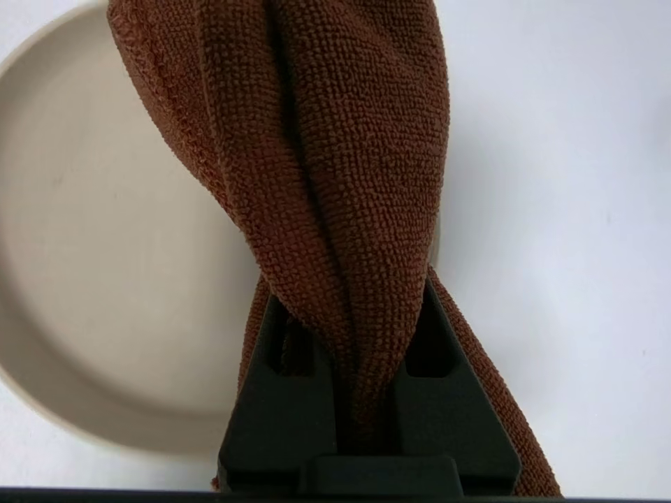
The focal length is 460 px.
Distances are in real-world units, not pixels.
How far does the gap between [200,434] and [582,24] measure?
1.214 ft

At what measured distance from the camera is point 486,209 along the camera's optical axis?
11.44 inches

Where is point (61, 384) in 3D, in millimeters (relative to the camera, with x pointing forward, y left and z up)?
(185, 117, -57)

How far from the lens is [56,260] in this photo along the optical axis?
202 millimetres

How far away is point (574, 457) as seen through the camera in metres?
0.280

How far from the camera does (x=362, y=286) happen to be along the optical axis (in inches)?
3.31

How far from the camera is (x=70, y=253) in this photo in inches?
8.06

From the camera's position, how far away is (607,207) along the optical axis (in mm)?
320

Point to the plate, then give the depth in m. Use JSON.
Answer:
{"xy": [62, 245], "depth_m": 0.204}

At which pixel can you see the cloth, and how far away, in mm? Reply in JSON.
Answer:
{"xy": [321, 154], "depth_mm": 84}

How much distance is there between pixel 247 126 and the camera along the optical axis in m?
0.083

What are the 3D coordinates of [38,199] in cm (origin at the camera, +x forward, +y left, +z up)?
(20.2, 13.9, 2.4)

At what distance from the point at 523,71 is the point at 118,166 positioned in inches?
10.50

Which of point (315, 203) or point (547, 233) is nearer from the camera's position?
point (315, 203)

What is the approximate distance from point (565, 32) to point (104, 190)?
325mm

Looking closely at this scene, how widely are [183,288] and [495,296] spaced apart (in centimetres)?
18.3

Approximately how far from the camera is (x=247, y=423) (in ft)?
0.244

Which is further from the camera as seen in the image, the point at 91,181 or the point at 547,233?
the point at 547,233

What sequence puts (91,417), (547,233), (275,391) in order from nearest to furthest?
(275,391) → (91,417) → (547,233)
